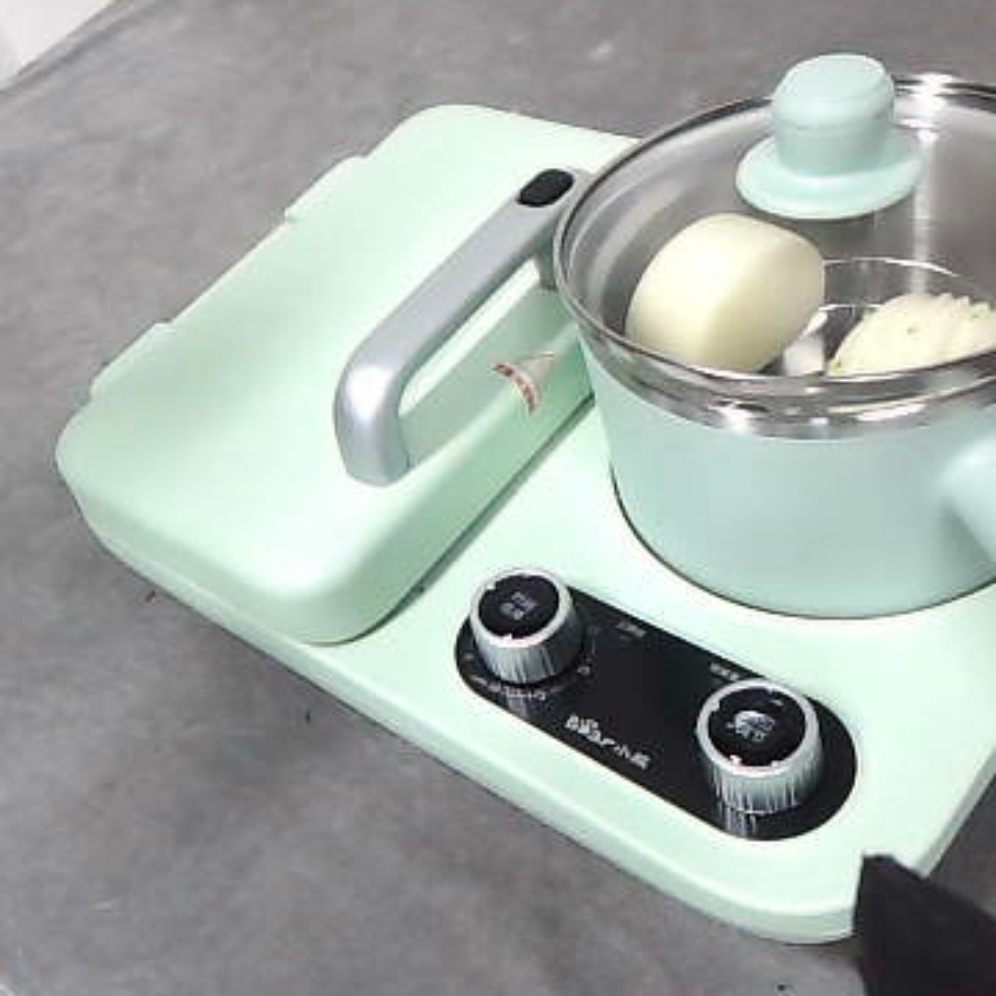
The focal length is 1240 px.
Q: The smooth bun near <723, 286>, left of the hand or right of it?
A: right
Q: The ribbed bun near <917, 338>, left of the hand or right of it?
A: right
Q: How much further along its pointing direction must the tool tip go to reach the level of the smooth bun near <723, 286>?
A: about 29.9 cm
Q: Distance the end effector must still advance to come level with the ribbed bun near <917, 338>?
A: about 25.8 cm
